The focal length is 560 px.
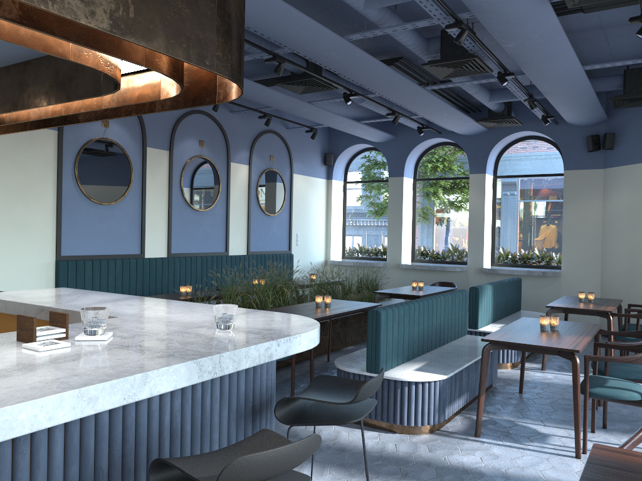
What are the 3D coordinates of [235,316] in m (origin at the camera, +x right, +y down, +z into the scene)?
(-0.38, 0.34, 2.45)

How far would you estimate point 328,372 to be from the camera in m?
6.16

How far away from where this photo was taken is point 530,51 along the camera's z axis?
549 centimetres

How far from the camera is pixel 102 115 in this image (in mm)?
3416

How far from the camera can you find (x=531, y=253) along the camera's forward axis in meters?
10.00

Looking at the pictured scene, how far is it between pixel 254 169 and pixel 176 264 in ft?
7.95

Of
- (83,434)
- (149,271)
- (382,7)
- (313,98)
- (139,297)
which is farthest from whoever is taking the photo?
(313,98)

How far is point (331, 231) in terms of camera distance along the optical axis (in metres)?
11.7

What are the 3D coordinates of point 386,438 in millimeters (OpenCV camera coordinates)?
(494, 1492, 4195)

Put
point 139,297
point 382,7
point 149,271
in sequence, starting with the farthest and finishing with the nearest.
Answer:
point 149,271
point 382,7
point 139,297

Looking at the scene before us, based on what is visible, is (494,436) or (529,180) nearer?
(494,436)

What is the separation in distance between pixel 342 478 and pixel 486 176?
7.55 m

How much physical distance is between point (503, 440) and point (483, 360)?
610 millimetres

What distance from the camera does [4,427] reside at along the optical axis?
132cm

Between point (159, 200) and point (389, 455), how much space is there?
528 centimetres

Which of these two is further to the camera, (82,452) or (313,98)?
(313,98)

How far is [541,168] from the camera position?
991 cm

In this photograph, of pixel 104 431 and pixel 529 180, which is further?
pixel 529 180

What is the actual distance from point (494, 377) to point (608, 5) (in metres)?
3.83

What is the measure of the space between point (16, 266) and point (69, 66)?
402 centimetres

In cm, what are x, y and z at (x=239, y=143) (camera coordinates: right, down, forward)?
(-136, -162, 930)

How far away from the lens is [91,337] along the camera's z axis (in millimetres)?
2130

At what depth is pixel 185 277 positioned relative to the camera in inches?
324
